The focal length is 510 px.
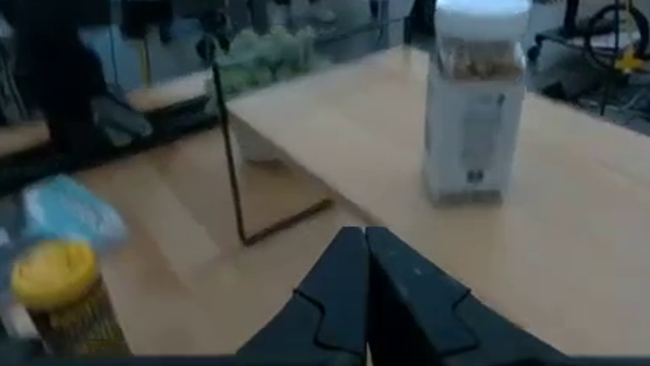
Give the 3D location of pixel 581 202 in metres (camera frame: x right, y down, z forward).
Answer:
(0.144, 0.010, 0.292)

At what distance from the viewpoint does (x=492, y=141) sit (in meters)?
0.264

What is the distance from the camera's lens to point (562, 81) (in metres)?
2.517

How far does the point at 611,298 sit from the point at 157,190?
1.507 feet

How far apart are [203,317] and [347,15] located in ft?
10.698

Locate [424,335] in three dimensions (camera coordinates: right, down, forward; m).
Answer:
(0.012, 0.019, 0.065)

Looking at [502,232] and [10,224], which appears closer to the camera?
[502,232]

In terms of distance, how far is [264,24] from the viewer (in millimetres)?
2681

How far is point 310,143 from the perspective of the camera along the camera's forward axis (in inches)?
13.97

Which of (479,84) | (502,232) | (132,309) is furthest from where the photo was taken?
(132,309)

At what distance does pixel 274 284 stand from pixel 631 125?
2157 millimetres

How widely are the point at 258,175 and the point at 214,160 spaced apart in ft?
0.217

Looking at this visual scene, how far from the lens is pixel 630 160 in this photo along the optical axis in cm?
32.3

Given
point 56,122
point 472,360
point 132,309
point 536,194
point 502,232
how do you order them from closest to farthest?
point 472,360
point 502,232
point 536,194
point 132,309
point 56,122

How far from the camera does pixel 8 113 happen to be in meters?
0.916

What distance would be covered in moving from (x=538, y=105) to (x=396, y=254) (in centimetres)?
33.7

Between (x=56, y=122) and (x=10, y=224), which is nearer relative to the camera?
(x=10, y=224)

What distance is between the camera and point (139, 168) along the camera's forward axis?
60.6 cm

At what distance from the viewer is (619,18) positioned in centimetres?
250.8

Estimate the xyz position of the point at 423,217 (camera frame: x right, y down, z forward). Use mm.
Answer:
(54, 19, 285)

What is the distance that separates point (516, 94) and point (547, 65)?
274.0 centimetres

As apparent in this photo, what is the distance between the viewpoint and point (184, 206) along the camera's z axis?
54.0cm

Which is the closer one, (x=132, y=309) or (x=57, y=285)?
(x=57, y=285)
